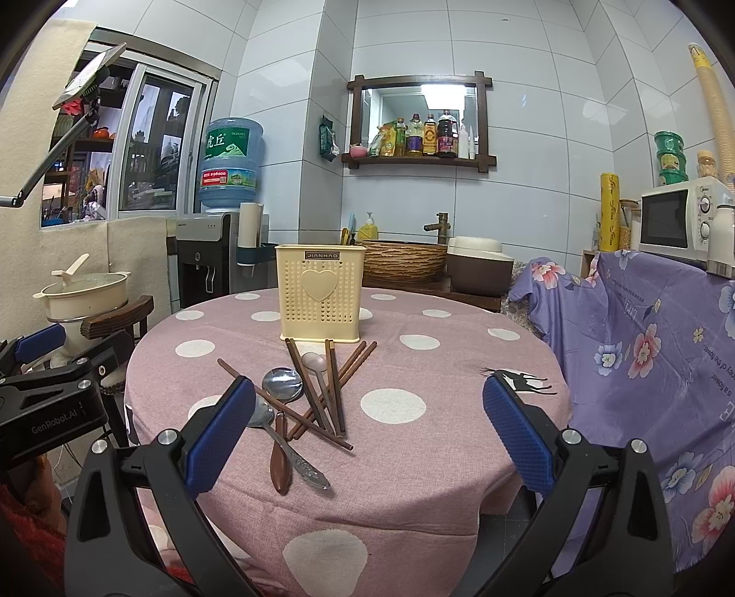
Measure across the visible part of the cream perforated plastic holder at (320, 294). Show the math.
True size ~ 13.1 cm
Edge pixels: (279, 291), (360, 294)
Size in the image = sqrt((360 - 279)**2 + (294 - 291)**2) = 81 px
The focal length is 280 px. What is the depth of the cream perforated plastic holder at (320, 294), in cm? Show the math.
Depth = focal length * true size / size in the image = 280 * 13.1 / 81 = 45.3 cm
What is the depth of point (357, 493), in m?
0.170
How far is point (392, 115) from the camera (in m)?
1.277
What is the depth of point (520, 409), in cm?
8.0
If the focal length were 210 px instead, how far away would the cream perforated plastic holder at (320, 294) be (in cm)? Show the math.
Depth = focal length * true size / size in the image = 210 * 13.1 / 81 = 34.0 cm
